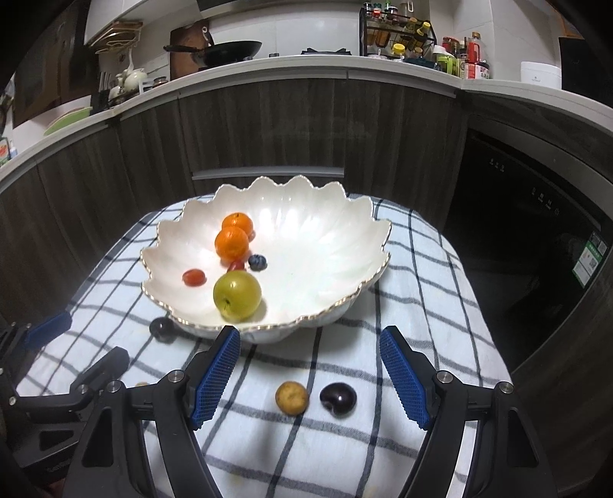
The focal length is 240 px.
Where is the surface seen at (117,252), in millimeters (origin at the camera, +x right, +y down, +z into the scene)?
(-347, -21, 320)

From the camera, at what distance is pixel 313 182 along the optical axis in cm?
78.6

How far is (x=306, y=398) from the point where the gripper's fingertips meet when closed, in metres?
0.07

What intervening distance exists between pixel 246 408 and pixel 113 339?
0.19m

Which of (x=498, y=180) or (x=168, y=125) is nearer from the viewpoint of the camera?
(x=498, y=180)

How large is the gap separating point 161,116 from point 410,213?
0.91 metres

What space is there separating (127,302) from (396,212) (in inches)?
17.64

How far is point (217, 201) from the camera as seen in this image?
0.34 m

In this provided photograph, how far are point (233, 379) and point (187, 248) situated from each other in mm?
190

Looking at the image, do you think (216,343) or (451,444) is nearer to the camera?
(451,444)

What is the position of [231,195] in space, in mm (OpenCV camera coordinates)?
(-123, -108, 348)

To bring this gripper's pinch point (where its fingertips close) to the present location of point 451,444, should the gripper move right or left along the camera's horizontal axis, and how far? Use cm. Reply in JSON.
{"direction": "right", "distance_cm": 3.8}

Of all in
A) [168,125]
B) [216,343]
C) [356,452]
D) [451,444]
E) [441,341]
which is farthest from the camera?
[168,125]

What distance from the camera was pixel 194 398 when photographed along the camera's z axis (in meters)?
0.07

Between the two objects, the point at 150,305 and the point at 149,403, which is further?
the point at 150,305

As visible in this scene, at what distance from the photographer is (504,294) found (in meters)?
0.43

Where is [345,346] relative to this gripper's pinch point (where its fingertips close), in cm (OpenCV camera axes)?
(3.1, 4.0, 8.0)

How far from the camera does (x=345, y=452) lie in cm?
13.3

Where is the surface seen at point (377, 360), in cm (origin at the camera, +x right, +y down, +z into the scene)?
(6.1, 8.6, 19.4)

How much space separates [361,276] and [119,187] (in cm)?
110.6

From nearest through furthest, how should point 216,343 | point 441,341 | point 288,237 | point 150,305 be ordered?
point 216,343 → point 441,341 → point 150,305 → point 288,237

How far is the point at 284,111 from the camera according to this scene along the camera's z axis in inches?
24.84

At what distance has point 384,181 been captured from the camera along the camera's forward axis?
0.75m

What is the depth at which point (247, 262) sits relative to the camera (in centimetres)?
29.6

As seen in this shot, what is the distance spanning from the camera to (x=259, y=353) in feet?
0.68

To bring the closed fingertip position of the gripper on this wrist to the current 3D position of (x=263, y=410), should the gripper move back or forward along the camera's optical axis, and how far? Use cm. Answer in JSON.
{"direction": "forward", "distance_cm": 3.4}

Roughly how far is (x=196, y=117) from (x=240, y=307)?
78.3cm
